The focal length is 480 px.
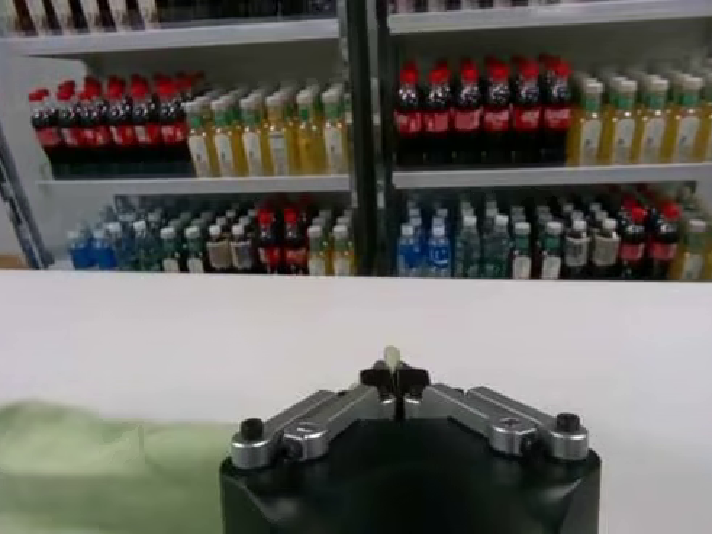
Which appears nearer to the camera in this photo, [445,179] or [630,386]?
[630,386]

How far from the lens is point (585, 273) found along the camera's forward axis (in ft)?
4.184

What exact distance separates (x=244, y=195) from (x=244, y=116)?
14.47 inches

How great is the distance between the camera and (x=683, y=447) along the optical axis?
303 mm

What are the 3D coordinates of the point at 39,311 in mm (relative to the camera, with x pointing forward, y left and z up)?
(543, 346, -49)

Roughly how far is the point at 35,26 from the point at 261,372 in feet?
4.386

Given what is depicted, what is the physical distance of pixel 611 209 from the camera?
128.8 centimetres

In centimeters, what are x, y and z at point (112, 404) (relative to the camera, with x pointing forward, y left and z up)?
(39.5, 19.6, -11.0)

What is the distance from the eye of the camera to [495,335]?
1.422 feet

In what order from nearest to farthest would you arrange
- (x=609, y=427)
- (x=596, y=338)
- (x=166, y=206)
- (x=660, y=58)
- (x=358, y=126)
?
(x=609, y=427) → (x=596, y=338) → (x=358, y=126) → (x=660, y=58) → (x=166, y=206)

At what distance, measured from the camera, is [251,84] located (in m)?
1.501

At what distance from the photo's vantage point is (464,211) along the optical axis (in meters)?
1.329

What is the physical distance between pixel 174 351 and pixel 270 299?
0.113 m

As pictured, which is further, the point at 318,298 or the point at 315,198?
the point at 315,198

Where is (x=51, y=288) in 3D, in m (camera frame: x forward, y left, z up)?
(0.592, 0.364, -0.025)

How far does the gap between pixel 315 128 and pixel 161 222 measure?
590 millimetres

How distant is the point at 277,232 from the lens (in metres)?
1.380

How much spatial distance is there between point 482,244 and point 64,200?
4.221 ft

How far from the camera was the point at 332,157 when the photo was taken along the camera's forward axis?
1264 mm

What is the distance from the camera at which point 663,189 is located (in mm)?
1338

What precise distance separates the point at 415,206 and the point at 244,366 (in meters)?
1.075

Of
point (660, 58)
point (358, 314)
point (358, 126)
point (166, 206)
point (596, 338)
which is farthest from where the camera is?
point (166, 206)

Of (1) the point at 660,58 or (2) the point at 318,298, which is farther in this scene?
(1) the point at 660,58
